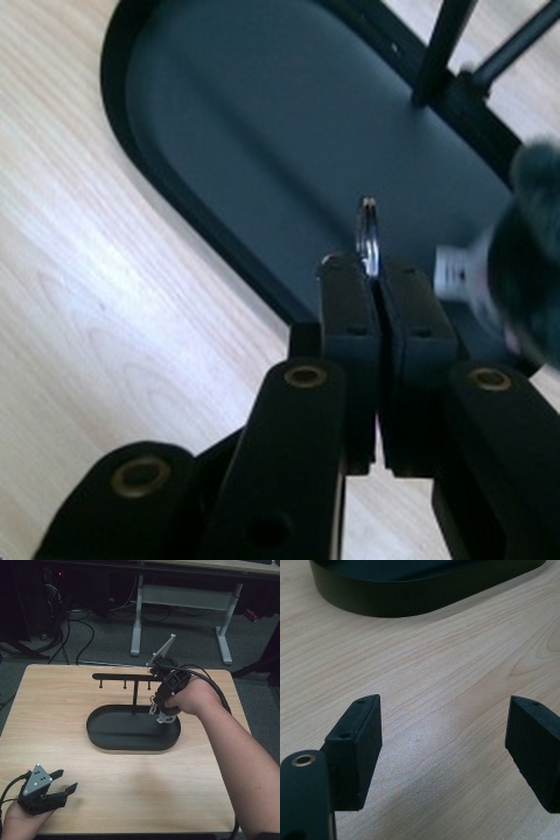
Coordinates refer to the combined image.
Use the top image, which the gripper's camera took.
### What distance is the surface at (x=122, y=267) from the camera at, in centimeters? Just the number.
31.0

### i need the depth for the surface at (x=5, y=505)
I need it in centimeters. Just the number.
32.1

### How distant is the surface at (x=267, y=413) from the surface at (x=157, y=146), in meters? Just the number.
0.267

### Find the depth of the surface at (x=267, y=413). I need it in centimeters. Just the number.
6.6

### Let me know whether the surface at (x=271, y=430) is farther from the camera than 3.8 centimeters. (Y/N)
Y

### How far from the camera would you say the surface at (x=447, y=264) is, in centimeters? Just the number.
28.0

